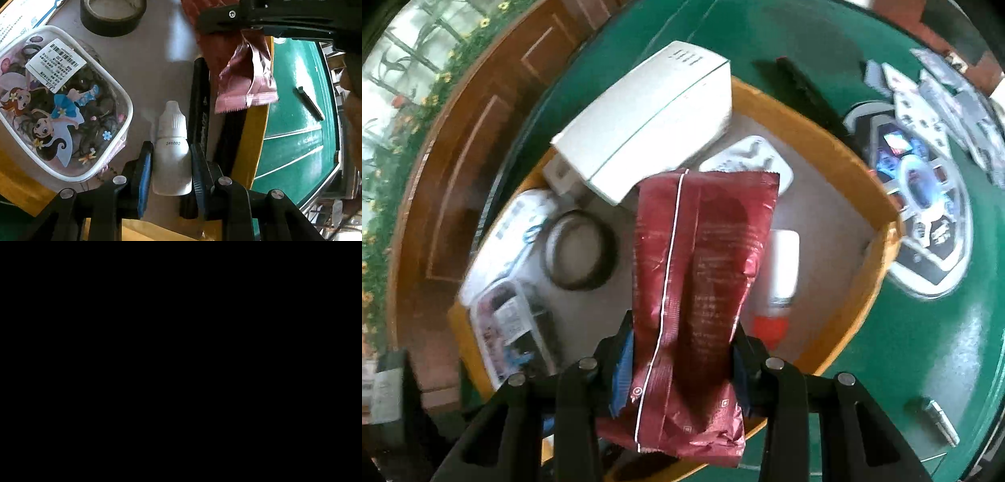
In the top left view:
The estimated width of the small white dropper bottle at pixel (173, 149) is 2.2 cm.
